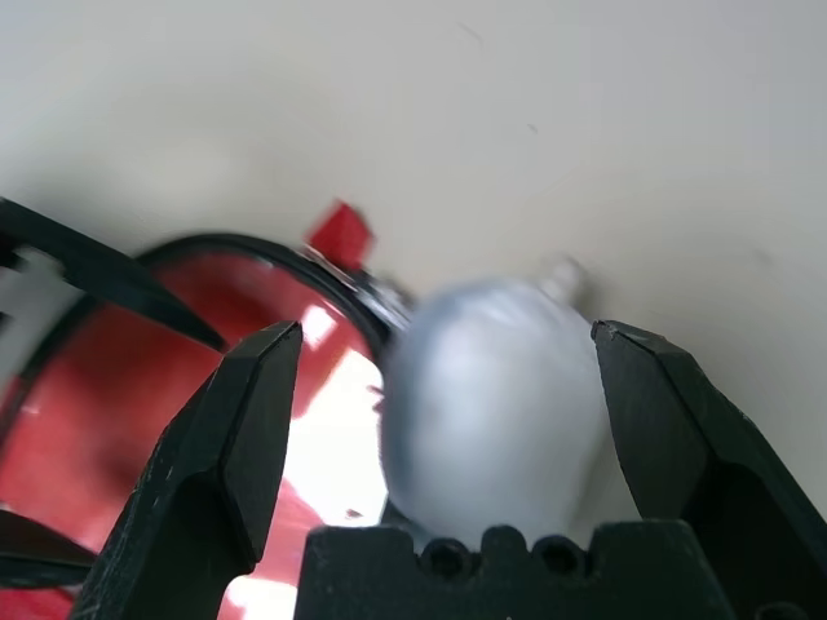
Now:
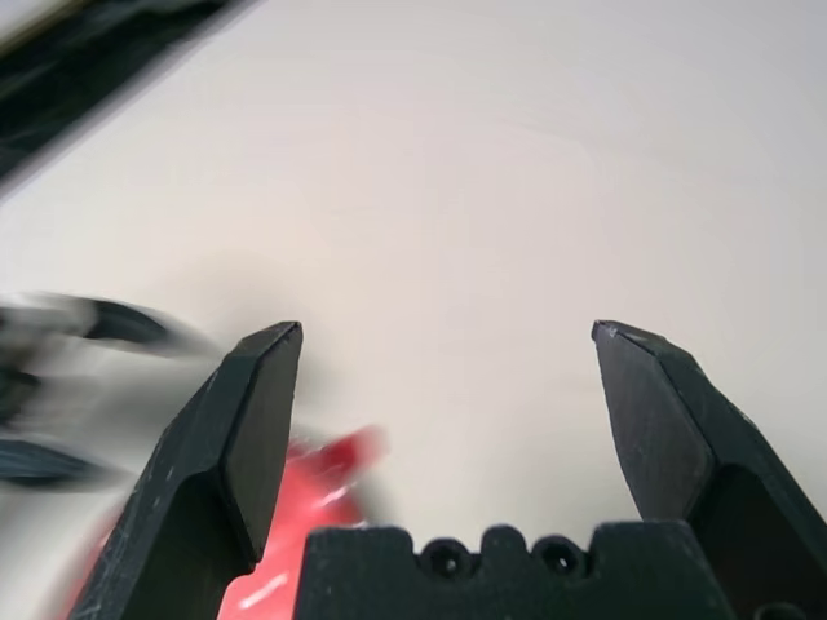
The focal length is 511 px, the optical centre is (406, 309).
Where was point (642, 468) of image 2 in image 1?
on the gripper
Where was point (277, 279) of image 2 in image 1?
[256, 60]
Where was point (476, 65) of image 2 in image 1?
out of view
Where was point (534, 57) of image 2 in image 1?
out of view
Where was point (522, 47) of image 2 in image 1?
out of view
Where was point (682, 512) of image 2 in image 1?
on the gripper
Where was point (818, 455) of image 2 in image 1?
out of view
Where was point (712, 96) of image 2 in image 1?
out of view
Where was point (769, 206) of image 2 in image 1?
out of view
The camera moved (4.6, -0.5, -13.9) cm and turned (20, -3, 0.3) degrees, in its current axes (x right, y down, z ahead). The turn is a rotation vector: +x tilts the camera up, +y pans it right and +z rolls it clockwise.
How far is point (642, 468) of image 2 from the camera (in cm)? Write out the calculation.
Same point in image 1: it moves with the camera, so can't triangulate
Estimated depth ≈ 9.7 cm
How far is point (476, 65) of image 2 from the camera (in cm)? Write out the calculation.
Same point in image 1: out of view, so can't triangulate
Estimated depth ≈ 51.5 cm
